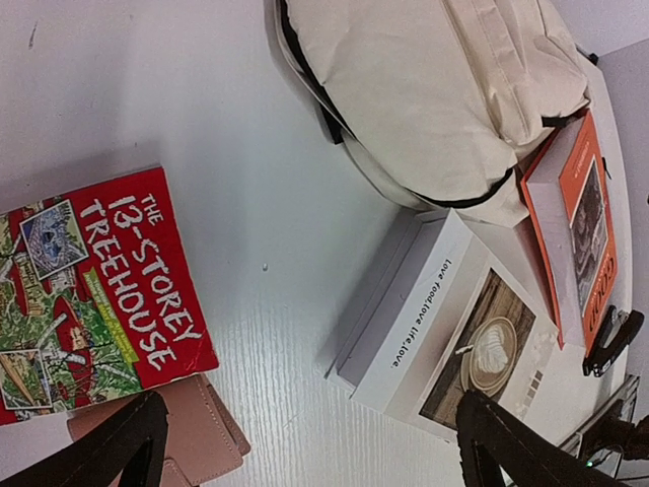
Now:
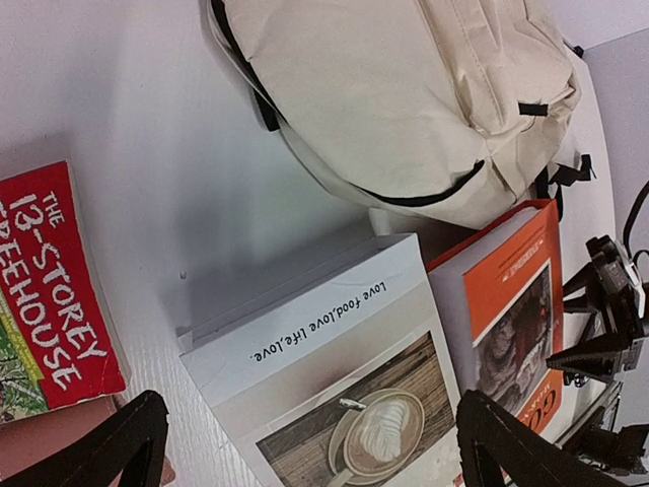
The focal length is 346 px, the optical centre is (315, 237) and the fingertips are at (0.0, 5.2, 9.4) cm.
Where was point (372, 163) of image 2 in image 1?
[425, 172]
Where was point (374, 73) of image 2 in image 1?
[425, 95]
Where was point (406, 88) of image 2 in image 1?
[450, 107]
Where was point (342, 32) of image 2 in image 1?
[398, 60]
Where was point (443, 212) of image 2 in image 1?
[483, 213]
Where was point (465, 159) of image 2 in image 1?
[499, 167]
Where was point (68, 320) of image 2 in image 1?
[166, 307]
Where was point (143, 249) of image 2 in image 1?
[230, 245]
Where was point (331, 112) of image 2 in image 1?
[391, 129]
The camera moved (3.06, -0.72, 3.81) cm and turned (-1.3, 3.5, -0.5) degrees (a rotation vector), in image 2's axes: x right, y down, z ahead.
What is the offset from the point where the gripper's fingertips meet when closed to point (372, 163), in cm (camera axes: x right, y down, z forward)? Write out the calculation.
Match in image 1: (425, 172)
Lens distortion: too large to triangulate
Estimated depth ≈ 20.1 cm
Right of the camera = (x - centre x) * depth / focal length = (372 - 315) * 20.1 / 346 = 3.3 cm
Down from the camera = (y - centre y) * depth / focal length = (163 - 237) * 20.1 / 346 = -4.3 cm
Offset = (right, down, depth) - fingertips = (3.3, -4.3, 20.1) - (0.0, 5.2, 9.4) = (3.3, -9.5, 10.7) cm
Between the fingers? no
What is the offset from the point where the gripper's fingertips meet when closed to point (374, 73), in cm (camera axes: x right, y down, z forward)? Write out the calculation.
Match in image 1: (425, 95)
Lens distortion: too large to triangulate
Estimated depth ≈ 19.1 cm
Right of the camera ≈ 3.5 cm
Down from the camera ≈ -9.9 cm
Offset = (right, down, depth) - fingertips = (3.5, -9.9, 19.1) - (0.0, 5.2, 9.4) = (3.5, -15.1, 9.7) cm
Between the fingers? no
